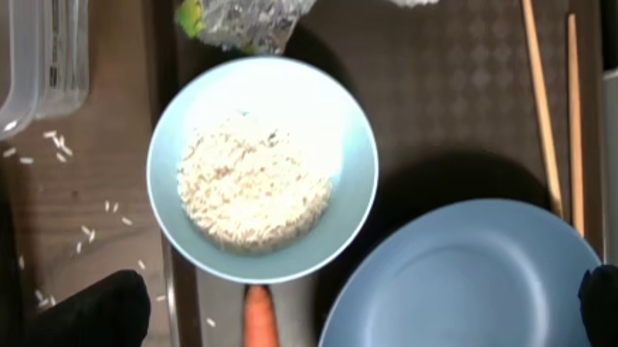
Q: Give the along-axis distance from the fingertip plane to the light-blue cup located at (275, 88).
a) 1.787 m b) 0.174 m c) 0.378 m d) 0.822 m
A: b
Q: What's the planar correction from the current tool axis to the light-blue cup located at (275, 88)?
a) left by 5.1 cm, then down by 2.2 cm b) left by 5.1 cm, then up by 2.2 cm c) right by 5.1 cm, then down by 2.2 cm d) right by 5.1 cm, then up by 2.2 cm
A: a
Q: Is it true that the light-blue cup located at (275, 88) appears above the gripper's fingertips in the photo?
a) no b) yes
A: b
